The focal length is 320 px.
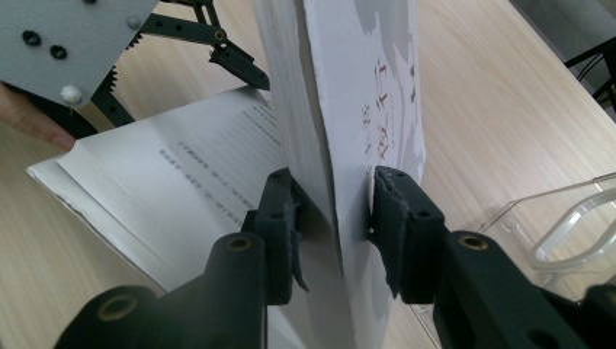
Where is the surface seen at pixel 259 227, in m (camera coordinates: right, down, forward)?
(-0.011, 0.013, 0.074)

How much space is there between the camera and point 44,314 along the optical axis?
0.212m

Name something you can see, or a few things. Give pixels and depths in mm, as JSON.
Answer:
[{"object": "sheaf", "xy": [334, 211], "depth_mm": 88}]

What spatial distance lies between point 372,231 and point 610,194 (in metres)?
0.187

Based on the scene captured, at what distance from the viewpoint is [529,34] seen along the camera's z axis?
38.9 centimetres

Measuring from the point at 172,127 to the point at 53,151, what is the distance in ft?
0.441

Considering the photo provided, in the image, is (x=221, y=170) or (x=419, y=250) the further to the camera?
(x=221, y=170)

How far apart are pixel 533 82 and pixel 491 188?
157 mm

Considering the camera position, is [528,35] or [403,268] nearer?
[403,268]

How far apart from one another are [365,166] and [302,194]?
2.7 cm

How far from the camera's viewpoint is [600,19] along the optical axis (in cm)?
149.8

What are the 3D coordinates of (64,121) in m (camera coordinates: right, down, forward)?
(-0.128, -0.028, 0.164)

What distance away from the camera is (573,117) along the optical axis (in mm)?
360

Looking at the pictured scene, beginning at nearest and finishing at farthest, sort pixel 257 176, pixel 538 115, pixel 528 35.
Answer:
pixel 257 176 < pixel 538 115 < pixel 528 35

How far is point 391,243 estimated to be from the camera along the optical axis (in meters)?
0.086

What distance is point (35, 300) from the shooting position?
0.213m

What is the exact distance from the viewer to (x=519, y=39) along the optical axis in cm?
38.3

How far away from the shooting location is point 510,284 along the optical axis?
0.180 ft
